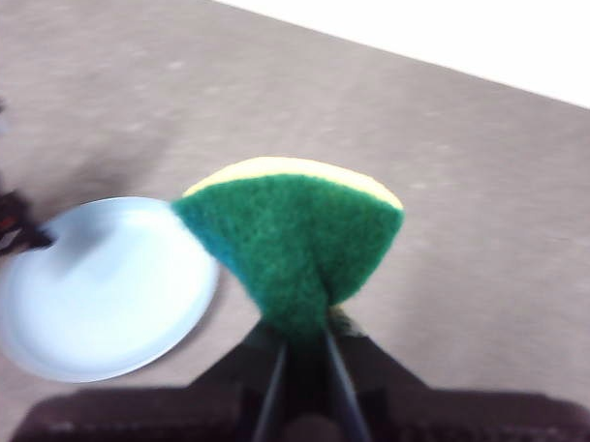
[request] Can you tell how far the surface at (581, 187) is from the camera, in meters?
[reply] 0.583 meters
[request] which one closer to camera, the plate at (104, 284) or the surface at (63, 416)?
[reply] the surface at (63, 416)
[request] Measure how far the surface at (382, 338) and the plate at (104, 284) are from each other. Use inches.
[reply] 11.2 inches
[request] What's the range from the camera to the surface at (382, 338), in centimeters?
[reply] 44.2 centimeters
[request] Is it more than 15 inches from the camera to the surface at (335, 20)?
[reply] yes
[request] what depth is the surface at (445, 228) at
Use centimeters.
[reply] 52.7 centimeters
